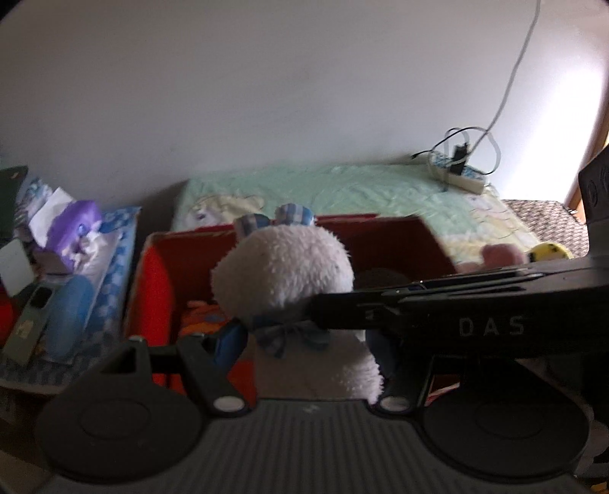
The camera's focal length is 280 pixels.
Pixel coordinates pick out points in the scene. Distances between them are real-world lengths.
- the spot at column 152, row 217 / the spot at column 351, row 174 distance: 50.8 cm
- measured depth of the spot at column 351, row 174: 63.9 cm
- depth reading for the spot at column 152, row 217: 63.7 cm
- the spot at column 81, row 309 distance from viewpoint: 30.8 cm
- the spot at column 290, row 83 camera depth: 51.5 cm
